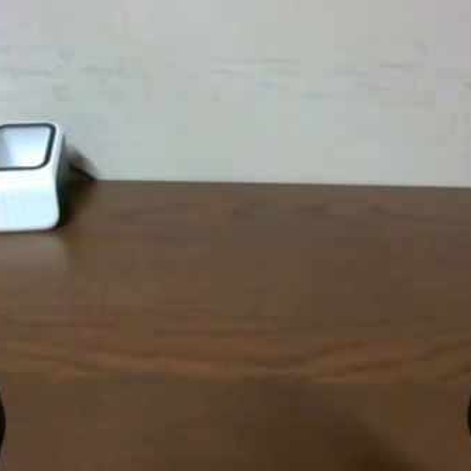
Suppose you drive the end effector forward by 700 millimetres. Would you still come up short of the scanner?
No
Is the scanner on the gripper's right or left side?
Left
